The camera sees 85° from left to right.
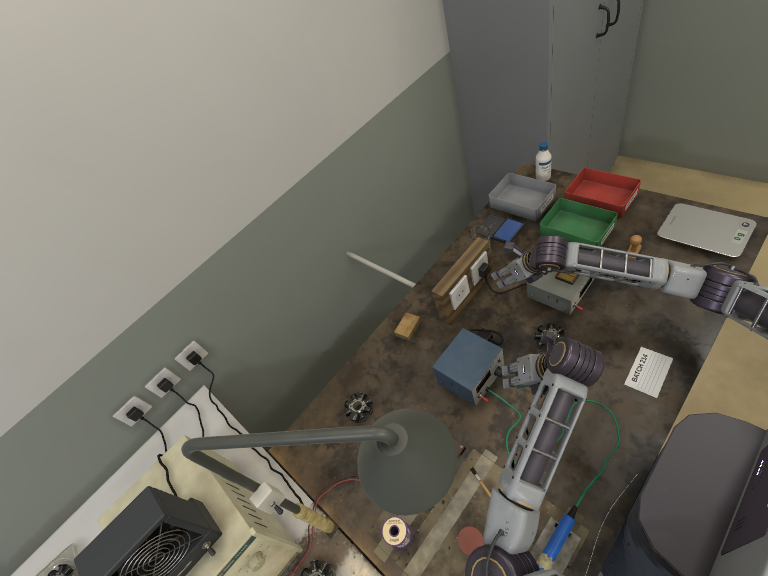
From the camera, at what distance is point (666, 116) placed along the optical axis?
7.763 ft

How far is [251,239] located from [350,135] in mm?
546

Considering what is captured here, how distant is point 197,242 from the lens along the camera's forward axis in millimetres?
1313

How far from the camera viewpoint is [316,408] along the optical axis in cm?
130.2

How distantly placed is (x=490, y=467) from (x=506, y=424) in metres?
0.12

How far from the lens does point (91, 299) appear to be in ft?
3.78

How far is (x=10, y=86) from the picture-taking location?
88.0 centimetres

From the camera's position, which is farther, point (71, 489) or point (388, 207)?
point (388, 207)

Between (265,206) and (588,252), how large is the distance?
1014mm

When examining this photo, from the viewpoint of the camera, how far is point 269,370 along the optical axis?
69.33 inches

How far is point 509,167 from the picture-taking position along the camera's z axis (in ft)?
6.77

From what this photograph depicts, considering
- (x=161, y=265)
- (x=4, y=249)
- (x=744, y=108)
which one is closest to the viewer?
(x=4, y=249)

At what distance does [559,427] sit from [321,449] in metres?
0.71

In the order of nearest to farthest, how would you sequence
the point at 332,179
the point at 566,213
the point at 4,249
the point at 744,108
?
the point at 4,249 < the point at 566,213 < the point at 332,179 < the point at 744,108

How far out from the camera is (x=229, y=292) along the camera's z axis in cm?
147.0

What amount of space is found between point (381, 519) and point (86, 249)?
1.03 meters

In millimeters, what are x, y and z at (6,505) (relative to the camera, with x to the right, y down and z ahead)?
(-1072, 617, 1196)

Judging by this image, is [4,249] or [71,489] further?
[71,489]

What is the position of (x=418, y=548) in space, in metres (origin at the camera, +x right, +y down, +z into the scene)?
(0.081, 0.614, 0.993)

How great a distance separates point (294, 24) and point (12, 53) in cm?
71.3

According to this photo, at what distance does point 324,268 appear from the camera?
1.77 meters

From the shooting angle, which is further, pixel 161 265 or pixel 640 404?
pixel 161 265

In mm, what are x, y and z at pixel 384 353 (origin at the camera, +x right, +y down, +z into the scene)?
(2, 211, 1359)
